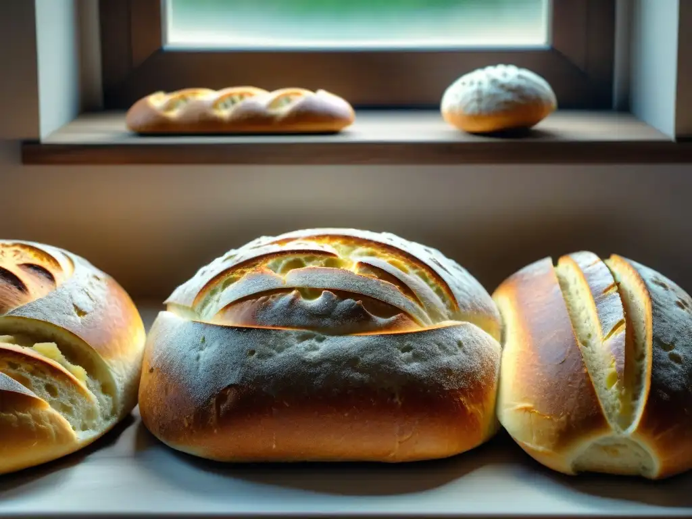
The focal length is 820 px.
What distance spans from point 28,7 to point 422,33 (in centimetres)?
67

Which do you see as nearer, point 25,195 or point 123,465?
point 123,465

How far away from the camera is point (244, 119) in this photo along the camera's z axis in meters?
1.20

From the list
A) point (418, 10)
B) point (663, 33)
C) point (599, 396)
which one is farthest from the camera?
point (418, 10)

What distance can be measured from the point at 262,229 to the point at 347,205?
0.14 meters

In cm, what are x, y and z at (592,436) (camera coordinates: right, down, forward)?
(24, 17, 81)

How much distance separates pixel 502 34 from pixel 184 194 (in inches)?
25.3

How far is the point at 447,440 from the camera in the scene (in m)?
0.85

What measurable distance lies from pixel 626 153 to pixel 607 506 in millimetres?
558

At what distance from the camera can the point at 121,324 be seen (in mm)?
1006

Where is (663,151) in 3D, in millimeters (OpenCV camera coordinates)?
(446, -152, 1157)

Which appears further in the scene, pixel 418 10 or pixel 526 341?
pixel 418 10

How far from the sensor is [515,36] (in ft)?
4.83

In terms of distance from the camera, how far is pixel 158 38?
4.77ft

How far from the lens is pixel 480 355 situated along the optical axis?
0.91 meters

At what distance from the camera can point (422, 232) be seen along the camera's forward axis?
1288 mm

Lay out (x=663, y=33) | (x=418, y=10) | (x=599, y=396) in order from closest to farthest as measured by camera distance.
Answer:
(x=599, y=396), (x=663, y=33), (x=418, y=10)

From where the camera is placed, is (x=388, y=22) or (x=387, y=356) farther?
(x=388, y=22)

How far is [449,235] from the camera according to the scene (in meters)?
1.29

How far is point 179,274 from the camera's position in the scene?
1327 mm

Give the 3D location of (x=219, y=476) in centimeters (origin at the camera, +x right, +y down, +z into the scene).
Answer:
(-13, 22, 84)

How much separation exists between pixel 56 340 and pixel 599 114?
96 centimetres

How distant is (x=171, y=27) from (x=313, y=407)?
36.0 inches
